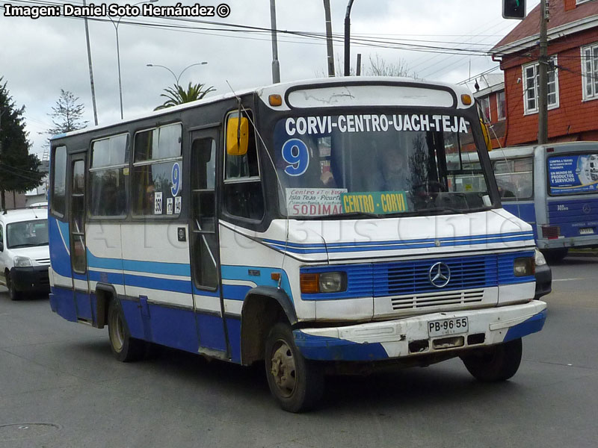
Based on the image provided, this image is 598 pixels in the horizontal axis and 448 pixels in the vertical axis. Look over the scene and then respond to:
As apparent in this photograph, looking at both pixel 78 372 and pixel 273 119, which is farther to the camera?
pixel 78 372

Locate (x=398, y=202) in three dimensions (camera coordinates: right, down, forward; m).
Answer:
(0.80, -0.17, 7.21)

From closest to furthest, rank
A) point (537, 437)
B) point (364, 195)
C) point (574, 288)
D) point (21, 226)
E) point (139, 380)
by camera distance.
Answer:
point (537, 437) < point (364, 195) < point (139, 380) < point (574, 288) < point (21, 226)

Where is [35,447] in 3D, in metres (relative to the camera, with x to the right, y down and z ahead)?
(-1.91, 1.62, 6.49)

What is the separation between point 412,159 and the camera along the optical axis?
7465 mm

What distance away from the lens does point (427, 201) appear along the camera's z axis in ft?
24.1

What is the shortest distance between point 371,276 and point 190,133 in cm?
270

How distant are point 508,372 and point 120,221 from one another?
4628 mm

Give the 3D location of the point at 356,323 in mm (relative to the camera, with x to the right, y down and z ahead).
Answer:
(423, 737, 6613)

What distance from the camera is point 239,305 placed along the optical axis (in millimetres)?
7520

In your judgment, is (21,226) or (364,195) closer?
(364,195)

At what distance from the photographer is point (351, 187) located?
7129 mm

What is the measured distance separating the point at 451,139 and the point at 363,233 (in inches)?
61.6

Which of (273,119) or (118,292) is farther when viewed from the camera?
(118,292)

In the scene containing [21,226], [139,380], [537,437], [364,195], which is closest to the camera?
[537,437]

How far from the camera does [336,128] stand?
23.9 ft

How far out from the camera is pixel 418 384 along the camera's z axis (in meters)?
8.07

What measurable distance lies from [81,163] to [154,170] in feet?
8.05

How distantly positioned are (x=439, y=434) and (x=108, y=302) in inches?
226

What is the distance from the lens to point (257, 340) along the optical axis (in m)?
7.49

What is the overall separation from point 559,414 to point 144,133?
5238 mm

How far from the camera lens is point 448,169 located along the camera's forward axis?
7613mm

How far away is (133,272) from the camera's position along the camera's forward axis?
9695 mm
